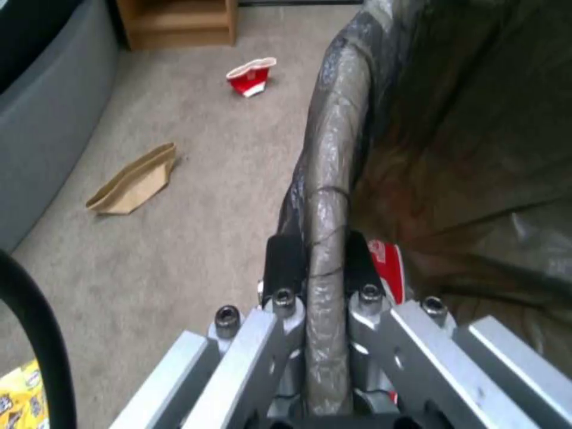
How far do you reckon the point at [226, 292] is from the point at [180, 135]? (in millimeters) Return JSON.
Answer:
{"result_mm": 429}
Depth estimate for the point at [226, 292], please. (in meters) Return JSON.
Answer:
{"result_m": 0.571}
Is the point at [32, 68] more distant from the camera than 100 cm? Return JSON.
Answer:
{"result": false}
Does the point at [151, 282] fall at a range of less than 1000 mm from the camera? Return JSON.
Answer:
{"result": true}
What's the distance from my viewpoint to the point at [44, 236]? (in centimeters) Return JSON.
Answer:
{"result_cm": 64.0}
